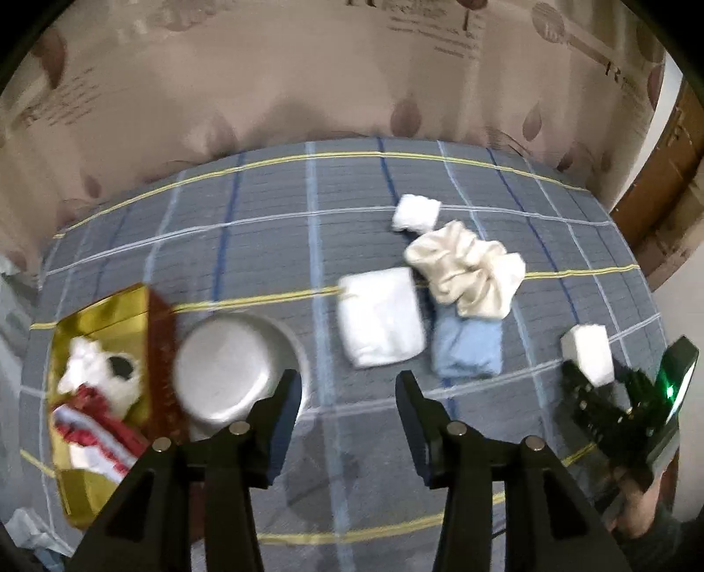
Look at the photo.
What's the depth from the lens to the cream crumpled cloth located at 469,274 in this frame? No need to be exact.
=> I'd say 0.21 m.
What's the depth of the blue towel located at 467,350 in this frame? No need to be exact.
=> I'd say 0.20 m.
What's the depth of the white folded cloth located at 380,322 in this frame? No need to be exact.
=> I'd say 0.22 m.
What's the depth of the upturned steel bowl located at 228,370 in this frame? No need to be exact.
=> I'd say 0.18 m.
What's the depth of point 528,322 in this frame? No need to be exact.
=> I'd say 0.25 m.
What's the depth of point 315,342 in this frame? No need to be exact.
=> I'd say 0.23 m.
